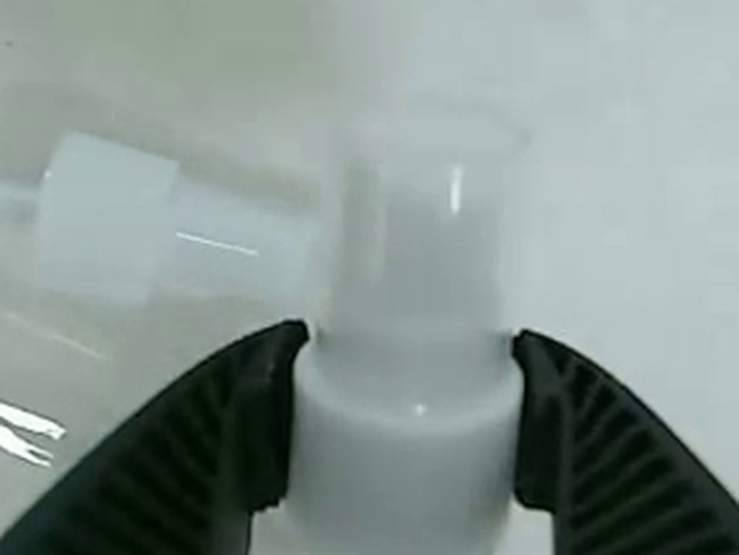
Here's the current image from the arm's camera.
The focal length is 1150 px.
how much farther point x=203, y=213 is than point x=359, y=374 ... 3.9 cm.
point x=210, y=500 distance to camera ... 11.0 cm.
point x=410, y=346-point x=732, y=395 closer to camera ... Point x=410, y=346.
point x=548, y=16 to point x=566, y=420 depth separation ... 3.1 cm.
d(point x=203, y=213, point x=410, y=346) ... 5.2 cm.
